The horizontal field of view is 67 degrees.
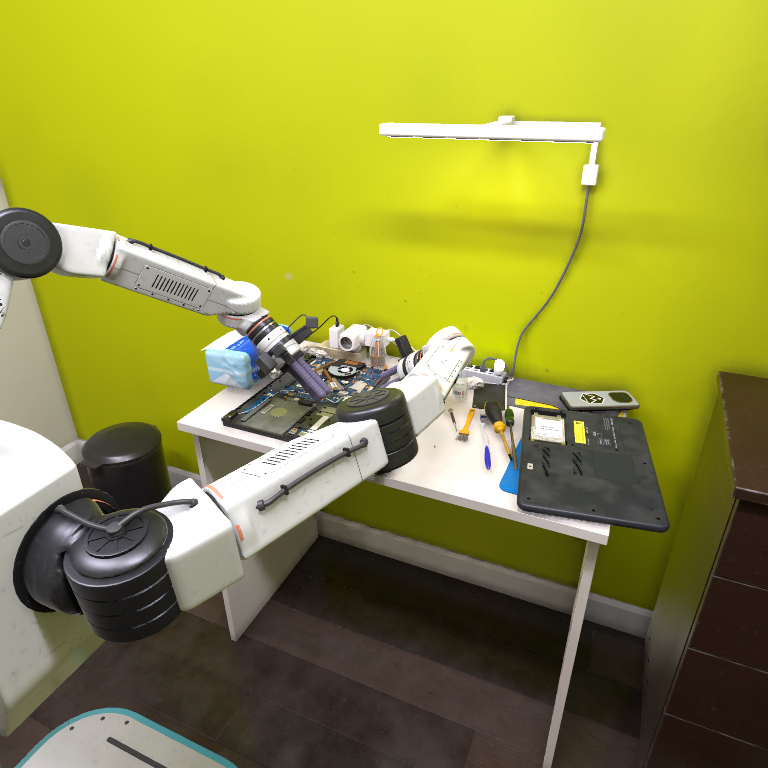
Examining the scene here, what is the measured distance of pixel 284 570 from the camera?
1863 mm

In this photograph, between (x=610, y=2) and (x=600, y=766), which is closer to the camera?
(x=610, y=2)

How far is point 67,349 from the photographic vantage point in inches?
87.26

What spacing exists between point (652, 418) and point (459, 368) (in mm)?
617

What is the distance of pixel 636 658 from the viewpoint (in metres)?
1.613

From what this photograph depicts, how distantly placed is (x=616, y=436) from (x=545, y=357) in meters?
0.301

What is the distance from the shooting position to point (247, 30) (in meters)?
1.394

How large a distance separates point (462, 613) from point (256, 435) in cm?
92.2

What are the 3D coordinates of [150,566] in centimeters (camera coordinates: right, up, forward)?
(-23.0, -18.0, 57.1)

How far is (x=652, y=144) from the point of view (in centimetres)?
115.6

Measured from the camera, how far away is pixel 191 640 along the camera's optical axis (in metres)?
1.675

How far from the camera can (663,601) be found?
4.839 ft

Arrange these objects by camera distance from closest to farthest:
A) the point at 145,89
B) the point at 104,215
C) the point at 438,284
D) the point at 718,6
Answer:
1. the point at 718,6
2. the point at 438,284
3. the point at 145,89
4. the point at 104,215

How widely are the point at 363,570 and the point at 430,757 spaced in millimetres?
622

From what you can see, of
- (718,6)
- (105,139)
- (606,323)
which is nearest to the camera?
(718,6)

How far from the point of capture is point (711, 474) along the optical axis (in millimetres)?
1185

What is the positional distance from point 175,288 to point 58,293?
52.18 inches

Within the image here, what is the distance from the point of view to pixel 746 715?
110.2 cm

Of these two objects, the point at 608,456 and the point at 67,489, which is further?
the point at 608,456

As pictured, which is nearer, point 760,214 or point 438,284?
point 760,214

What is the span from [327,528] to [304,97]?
1350 millimetres

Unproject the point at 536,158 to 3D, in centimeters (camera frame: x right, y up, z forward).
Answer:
(33.0, 48.8, 125.5)

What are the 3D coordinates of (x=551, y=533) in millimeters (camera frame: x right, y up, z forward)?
(480, -428, 1662)
